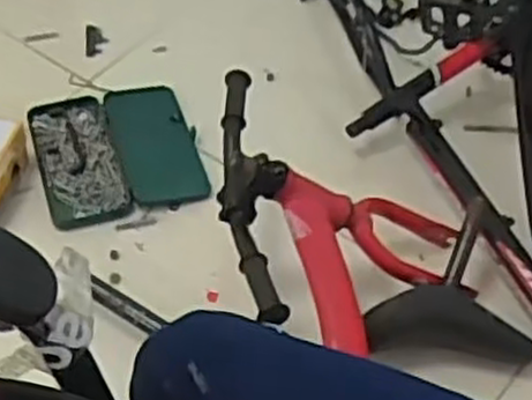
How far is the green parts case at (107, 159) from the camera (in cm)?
135.4
